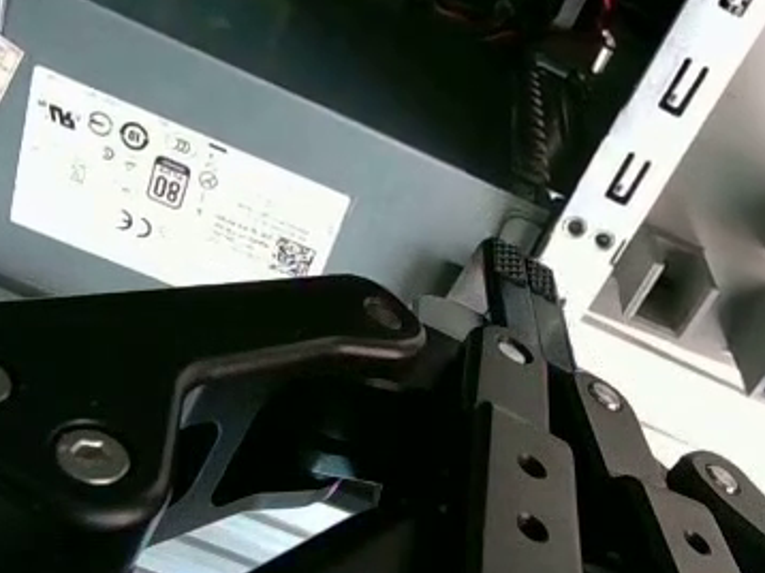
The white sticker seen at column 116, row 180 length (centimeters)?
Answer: It comes to about 7.8 centimeters.
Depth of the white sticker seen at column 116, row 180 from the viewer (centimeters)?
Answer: Roughly 20.7 centimeters.
